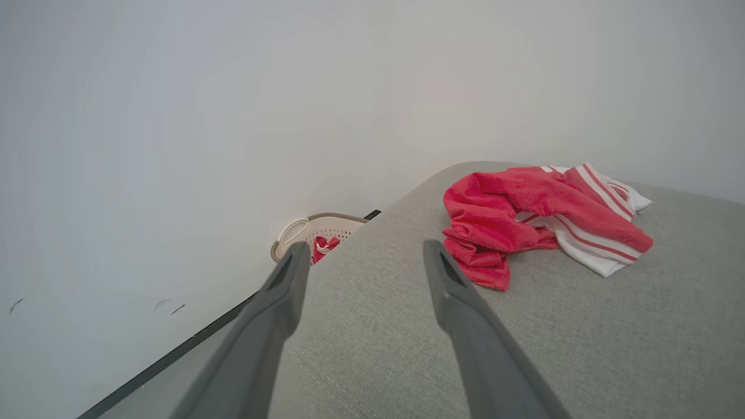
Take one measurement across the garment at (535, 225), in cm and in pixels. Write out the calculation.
True span ~ 19.6 cm
Edge pixels: (446, 236), (636, 214)
Span in the image = sqrt((636 - 446)**2 + (236 - 214)**2) = 191 px
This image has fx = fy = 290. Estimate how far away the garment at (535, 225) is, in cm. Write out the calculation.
Depth = focal length * true span / span in the image = 290 * 19.6 / 191 = 29.8 cm
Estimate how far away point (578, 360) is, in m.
0.200
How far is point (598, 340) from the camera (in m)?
0.207
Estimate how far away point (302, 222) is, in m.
0.845
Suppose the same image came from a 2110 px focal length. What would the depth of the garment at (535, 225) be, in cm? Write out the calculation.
Depth = focal length * true span / span in the image = 2110 * 19.6 / 191 = 216.5 cm
